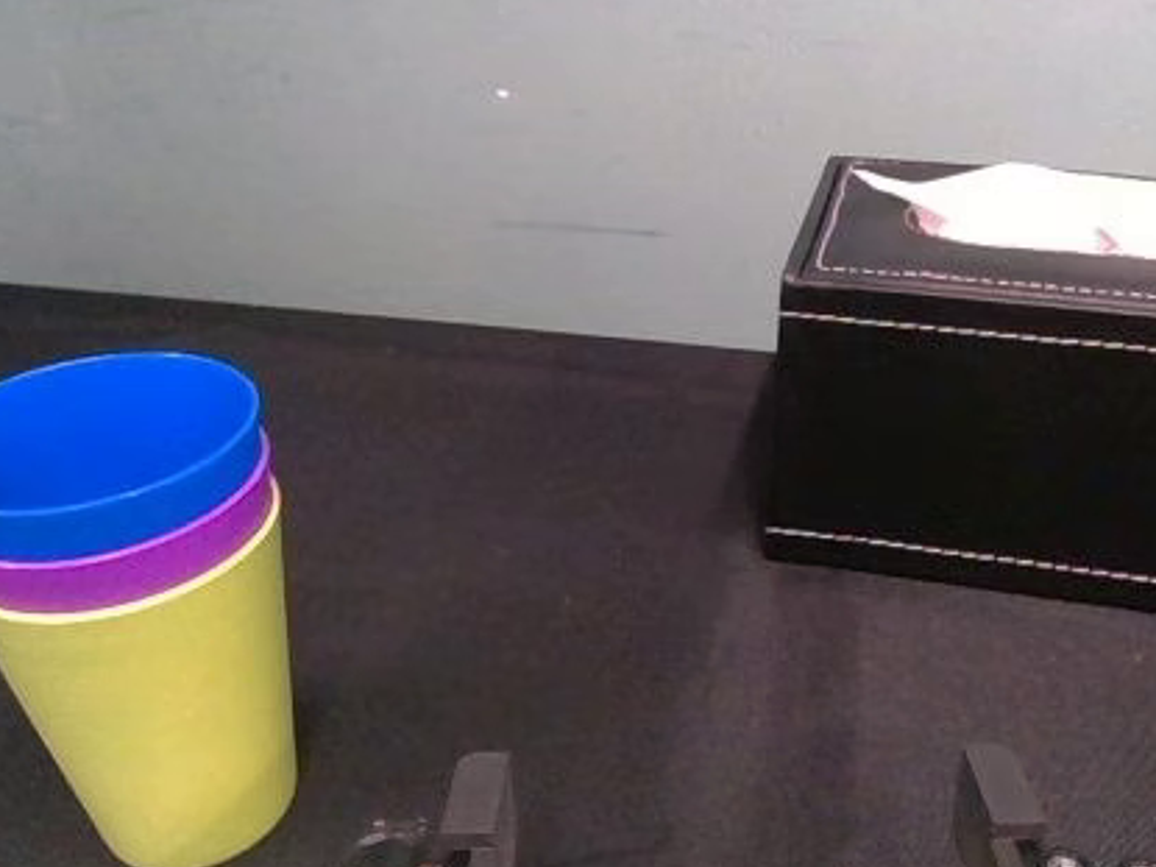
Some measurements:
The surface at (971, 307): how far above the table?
about 9.3 centimeters
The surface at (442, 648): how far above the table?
about 0.0 centimeters
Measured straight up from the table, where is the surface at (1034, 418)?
about 6.1 centimeters
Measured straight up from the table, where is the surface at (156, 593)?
about 8.3 centimeters
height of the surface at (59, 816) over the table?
about 0.0 centimeters
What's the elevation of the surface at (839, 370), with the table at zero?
about 7.0 centimeters
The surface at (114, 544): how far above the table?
about 9.5 centimeters
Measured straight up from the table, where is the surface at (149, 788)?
about 3.1 centimeters
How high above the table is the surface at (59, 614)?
about 8.2 centimeters
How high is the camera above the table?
about 20.9 centimeters
